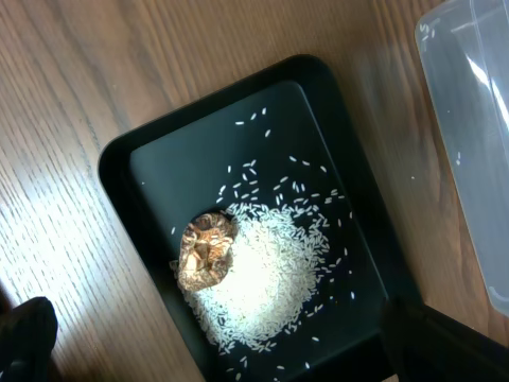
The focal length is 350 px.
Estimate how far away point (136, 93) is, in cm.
27.9
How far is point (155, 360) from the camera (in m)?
0.305
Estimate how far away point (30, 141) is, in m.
0.274
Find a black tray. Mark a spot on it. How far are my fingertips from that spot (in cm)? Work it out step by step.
Where the fingertips would meet: pixel (215, 313), depth ~ 9.5 cm
Black tray: pixel (165, 162), depth ~ 28.5 cm
Ahead = object depth - fingertip depth = 28.5 - 9.5 = 19.0 cm
Right of the fingertips ~ -4.2 cm
Down from the fingertips ~ -5.8 cm
Distance = sqrt(ahead**2 + right**2 + down**2) = sqrt(19.0**2 + (-4.2)**2 + (-5.8)**2) = 20.3 cm
